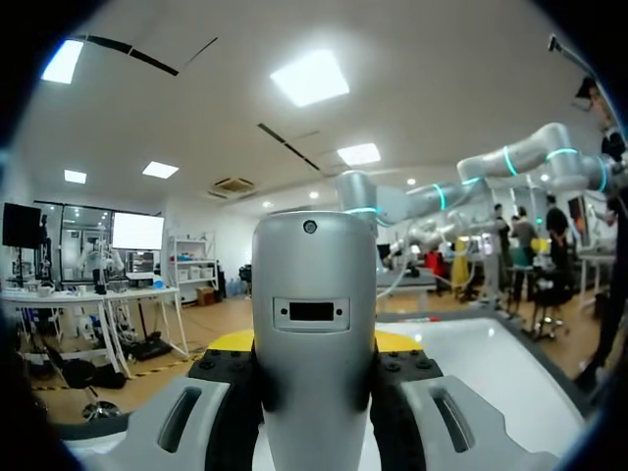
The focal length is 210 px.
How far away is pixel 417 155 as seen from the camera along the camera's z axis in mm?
3146

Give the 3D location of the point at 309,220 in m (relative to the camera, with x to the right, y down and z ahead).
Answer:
(-0.003, -0.008, 0.073)

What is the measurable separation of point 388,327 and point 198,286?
4762 millimetres

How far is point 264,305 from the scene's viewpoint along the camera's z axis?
0.239 feet

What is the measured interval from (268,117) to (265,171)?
1575 millimetres

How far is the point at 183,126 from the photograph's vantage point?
1.91m

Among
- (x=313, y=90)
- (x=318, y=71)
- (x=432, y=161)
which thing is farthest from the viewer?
(x=432, y=161)

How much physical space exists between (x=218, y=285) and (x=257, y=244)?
5260mm

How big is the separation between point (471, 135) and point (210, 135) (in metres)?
3.84

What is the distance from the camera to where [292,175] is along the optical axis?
3.98 meters

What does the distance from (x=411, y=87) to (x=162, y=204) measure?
5373 mm

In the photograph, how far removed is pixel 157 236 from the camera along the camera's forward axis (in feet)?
5.68

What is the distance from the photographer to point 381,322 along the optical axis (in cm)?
65.7

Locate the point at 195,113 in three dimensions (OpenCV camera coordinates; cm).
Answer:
(-143.4, -151.0, 175.8)

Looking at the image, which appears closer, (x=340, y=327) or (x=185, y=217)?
(x=340, y=327)

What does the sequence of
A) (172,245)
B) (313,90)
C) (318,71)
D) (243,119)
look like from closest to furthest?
(318,71)
(313,90)
(243,119)
(172,245)

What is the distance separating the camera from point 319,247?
72 millimetres

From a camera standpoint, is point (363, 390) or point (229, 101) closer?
point (363, 390)

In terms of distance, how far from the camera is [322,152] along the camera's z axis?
10.314ft

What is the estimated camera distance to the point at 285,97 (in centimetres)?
183.2

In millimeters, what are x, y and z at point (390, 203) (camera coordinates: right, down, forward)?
(190, -105, 527)

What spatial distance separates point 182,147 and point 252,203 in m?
2.85

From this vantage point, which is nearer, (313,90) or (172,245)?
(313,90)
